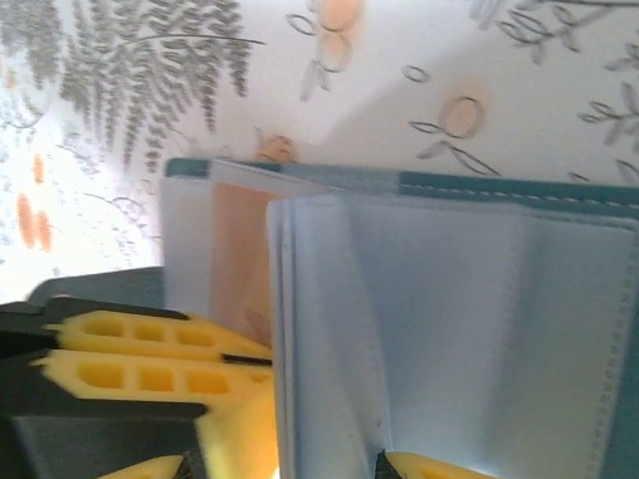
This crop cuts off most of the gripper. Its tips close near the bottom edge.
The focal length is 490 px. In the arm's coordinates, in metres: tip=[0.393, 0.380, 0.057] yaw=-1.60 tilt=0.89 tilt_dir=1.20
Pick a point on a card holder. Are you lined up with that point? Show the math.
Card holder: pixel (453, 332)
Going straight down, the gripper lands at: (363, 437)
Gap right in the picture ≈ 0.012 m
Gap up in the picture ≈ 0.023 m
Picture right, in the arm's axes = (cos(yaw), sin(yaw)) = (cos(-1.60), sin(-1.60)) = (-0.029, -1.000)
Picture up, in the arm's axes = (-sin(yaw), cos(yaw)) = (1.000, -0.029)
Move = gap right × picture right + gap up × picture up = 0.012 × (-0.029, -1.000) + 0.023 × (1.000, -0.029) = (0.023, -0.013) m
Target = tip + move = (0.393, 0.380) + (0.023, -0.013) = (0.416, 0.367) m
Distance to move = √(0.023² + (-0.013)²) = 0.026 m
Lined up (within 0.02 m)? 0.026 ≥ 0.02, so no
